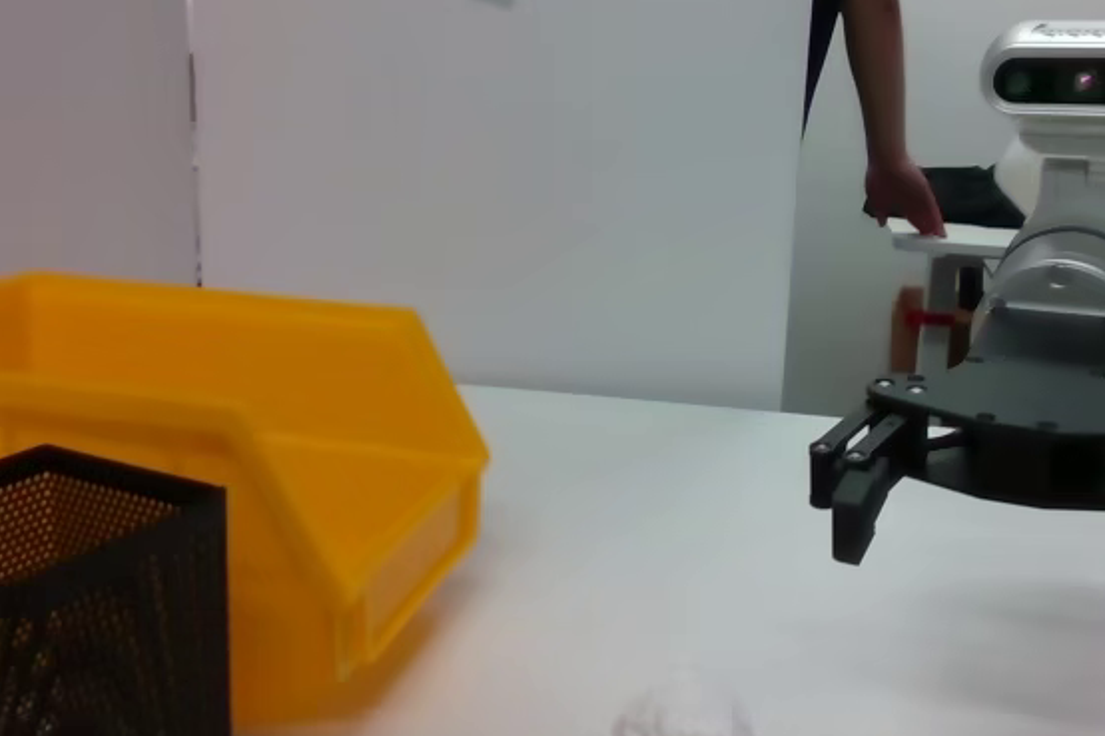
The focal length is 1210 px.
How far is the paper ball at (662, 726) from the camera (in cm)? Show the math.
Physical span ≈ 4.9 cm
Edges: (611, 726), (750, 726)
Span in pixels = 750 − 611 = 139 px
Distance from the camera = focal length × physical span / span in pixels = 1210 × 4.9 / 139 = 42.7 cm
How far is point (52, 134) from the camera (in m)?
0.66
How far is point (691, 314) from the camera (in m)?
0.81
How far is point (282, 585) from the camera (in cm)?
38.6
